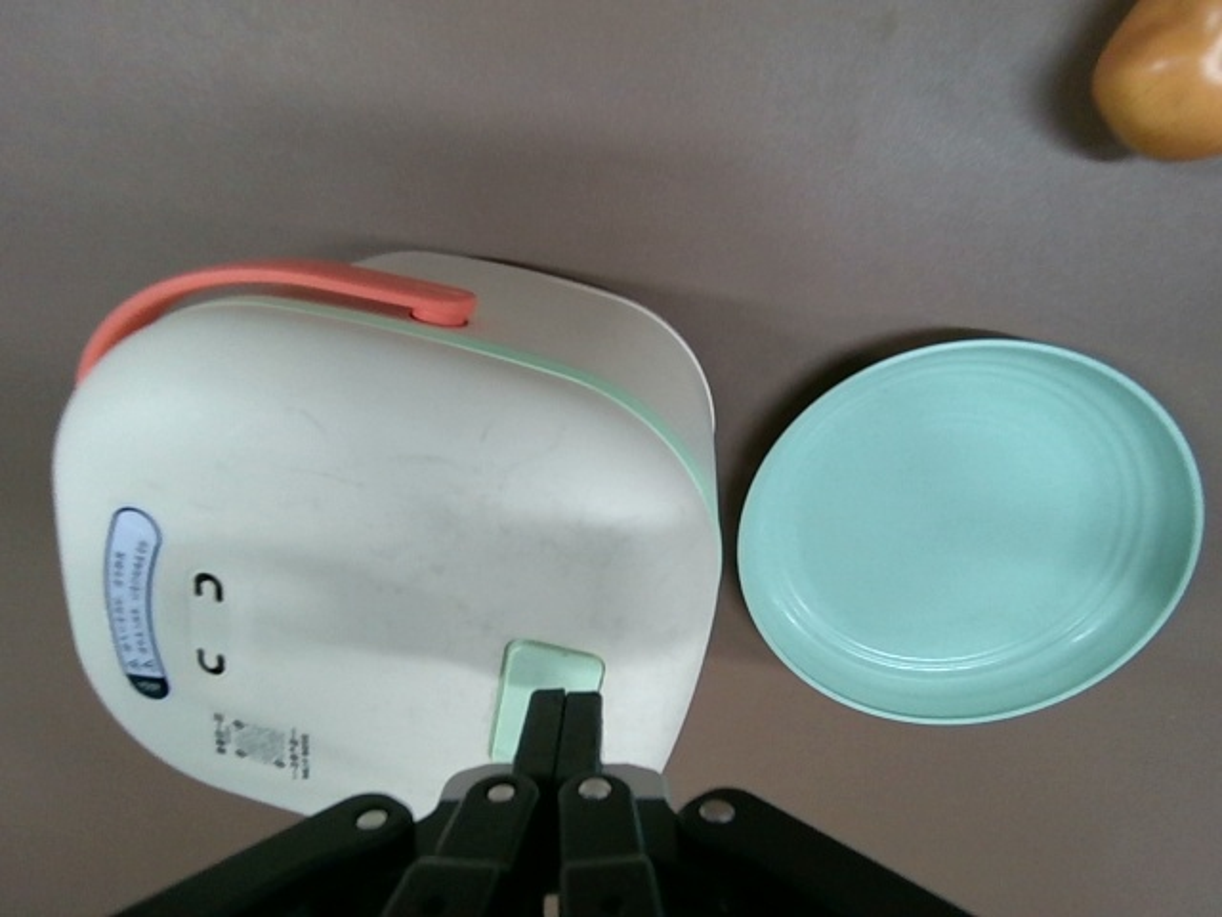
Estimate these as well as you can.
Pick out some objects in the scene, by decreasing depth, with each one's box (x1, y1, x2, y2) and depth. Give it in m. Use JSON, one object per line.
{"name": "mint green plate", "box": [739, 340, 1203, 724], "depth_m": 0.345}
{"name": "orange-yellow fruit", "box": [1092, 0, 1222, 160], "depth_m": 0.237}
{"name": "white lunch box", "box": [53, 252, 720, 814], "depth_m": 0.179}

